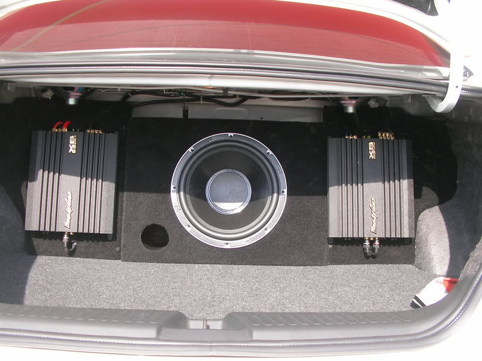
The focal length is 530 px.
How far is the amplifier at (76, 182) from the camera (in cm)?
141.6
